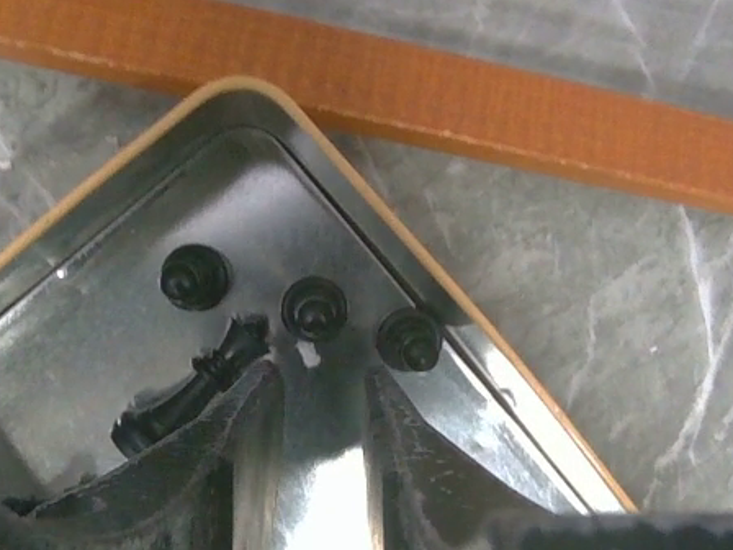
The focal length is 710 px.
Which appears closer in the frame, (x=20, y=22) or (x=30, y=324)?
(x=20, y=22)

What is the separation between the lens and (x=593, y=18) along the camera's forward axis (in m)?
0.181

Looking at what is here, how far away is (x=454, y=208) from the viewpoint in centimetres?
17.8

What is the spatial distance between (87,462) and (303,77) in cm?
10.3

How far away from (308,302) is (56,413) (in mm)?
65

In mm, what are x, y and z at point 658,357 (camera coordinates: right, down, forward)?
(77, 22, 187)

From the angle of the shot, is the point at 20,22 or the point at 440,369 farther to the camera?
the point at 440,369

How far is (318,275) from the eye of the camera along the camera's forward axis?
16.5 cm

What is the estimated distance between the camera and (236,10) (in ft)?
0.483

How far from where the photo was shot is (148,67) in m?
0.142

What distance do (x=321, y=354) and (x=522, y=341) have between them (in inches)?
2.05

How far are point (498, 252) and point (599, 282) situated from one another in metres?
0.028

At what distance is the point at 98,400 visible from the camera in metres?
0.165

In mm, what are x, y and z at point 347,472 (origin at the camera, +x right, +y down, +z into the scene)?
(-5, 49, 175)

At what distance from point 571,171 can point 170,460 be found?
10.8 cm

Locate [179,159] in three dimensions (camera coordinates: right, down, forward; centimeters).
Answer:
(-4.4, -2.7, 16.4)

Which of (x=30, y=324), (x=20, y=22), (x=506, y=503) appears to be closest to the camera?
(x=506, y=503)

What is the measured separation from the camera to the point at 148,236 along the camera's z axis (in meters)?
0.165

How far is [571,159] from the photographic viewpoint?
0.155m

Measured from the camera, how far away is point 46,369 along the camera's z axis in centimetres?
16.3

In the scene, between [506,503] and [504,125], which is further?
[504,125]

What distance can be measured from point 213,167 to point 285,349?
4.6 centimetres

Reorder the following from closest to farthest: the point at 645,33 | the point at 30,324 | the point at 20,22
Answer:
the point at 20,22, the point at 30,324, the point at 645,33
